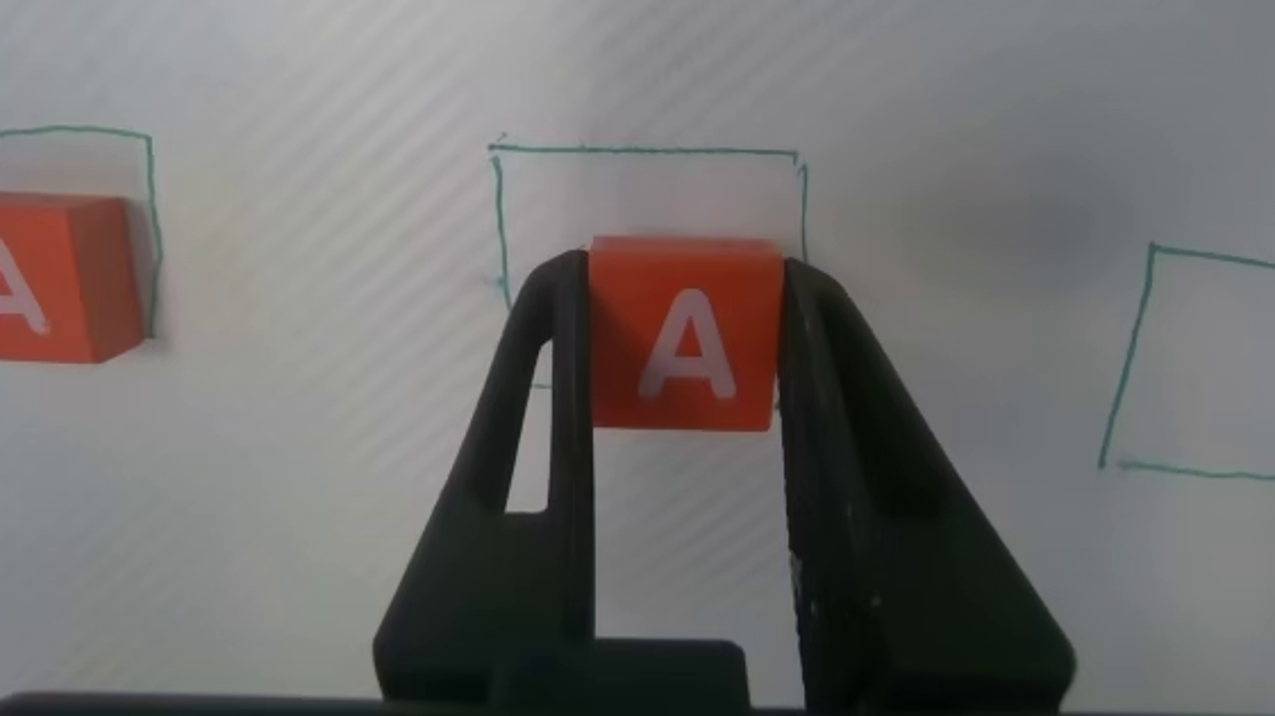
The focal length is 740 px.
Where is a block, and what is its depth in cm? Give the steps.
Pixel: (21, 253)
Opposite edges: (22, 194), (22, 360)
Size in pixels = 360 − 194 = 166 px
Real size ≈ 3.0 cm
Distance from the camera = focal length × real size ÷ size in pixels = 740 × 3.0 ÷ 166 = 13.4 cm
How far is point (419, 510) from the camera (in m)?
0.157
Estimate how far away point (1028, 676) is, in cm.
6.3
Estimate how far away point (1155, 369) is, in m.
0.142
